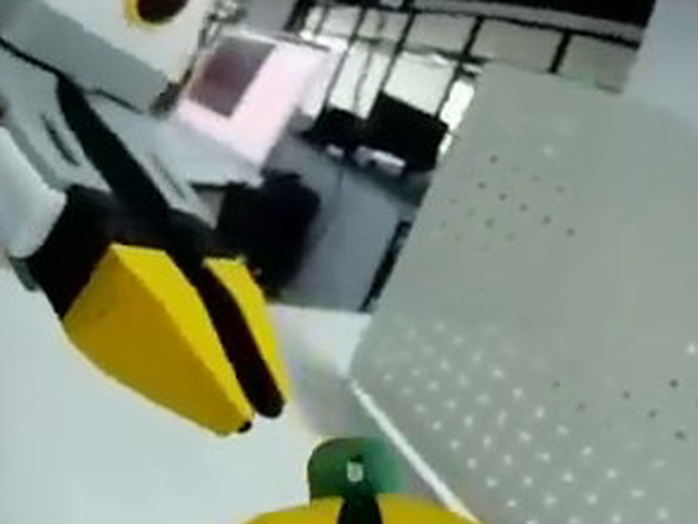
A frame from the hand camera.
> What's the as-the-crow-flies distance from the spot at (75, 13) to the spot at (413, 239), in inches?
My estimate is 15.9 inches.
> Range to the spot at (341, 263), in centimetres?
The spot at (341, 263) sits about 251.5 centimetres away.
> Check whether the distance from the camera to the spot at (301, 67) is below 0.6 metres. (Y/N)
N.
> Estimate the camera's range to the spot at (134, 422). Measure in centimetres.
About 35.5 centimetres from the camera.
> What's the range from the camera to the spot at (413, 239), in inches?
Its depth is about 19.5 inches.
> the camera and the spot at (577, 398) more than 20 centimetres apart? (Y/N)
Y.
